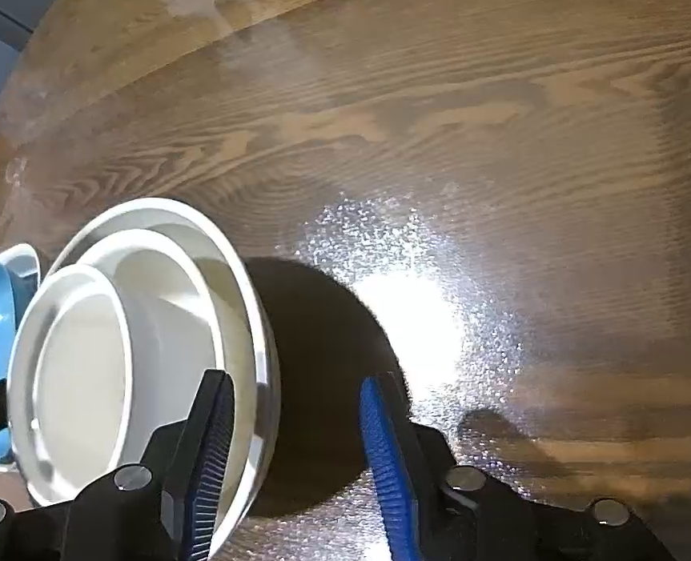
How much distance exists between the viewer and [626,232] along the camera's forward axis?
144 millimetres

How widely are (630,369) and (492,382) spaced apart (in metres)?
0.046

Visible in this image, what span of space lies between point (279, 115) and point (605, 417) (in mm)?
188

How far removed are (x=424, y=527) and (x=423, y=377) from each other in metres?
0.094

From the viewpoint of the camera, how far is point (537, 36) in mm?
174

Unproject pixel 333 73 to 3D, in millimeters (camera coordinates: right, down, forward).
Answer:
(-4, -97, 217)

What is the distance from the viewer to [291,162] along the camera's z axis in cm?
21.4

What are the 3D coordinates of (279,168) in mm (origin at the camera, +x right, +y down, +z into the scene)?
(-30, -50, 217)

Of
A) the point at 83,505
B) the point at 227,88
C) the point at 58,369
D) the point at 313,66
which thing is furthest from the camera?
the point at 227,88

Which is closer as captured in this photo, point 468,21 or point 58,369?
point 58,369

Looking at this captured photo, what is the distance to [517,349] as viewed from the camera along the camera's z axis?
0.500ft

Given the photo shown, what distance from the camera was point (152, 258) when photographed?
15.3 cm

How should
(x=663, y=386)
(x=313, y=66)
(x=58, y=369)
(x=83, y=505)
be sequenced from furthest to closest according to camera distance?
(x=313, y=66) > (x=58, y=369) > (x=663, y=386) > (x=83, y=505)

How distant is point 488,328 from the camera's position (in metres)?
0.158

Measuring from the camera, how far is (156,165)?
0.259 metres

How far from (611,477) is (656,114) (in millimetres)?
123

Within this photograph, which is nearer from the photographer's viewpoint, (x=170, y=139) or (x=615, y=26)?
(x=615, y=26)

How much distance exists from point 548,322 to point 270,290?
4.32 inches

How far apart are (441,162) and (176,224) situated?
9.9 centimetres

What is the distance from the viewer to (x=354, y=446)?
0.168 meters

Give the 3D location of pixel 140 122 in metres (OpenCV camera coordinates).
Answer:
(-0.128, -0.099, 0.280)

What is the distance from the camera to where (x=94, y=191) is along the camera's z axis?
0.285m
